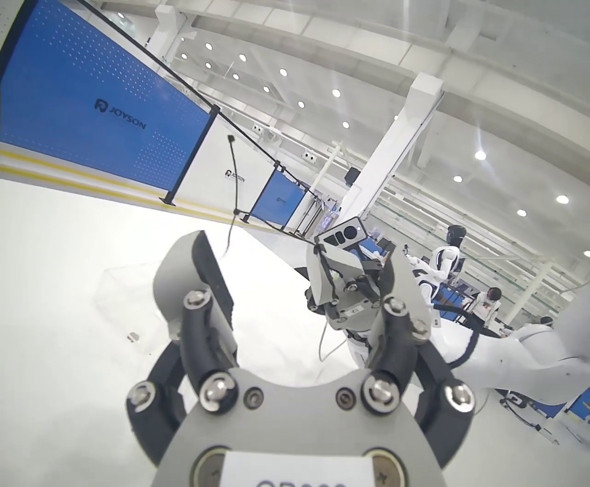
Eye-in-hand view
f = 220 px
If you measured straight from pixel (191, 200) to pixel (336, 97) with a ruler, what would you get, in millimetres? About 6203 mm.
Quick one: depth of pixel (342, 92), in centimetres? Roughly 654.2 cm.
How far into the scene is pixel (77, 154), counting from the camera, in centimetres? 151.3 cm from the camera.
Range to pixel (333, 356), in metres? Approximately 0.430 m.
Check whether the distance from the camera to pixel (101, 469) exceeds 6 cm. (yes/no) Yes
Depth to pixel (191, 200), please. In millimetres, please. 2577 mm from the camera.
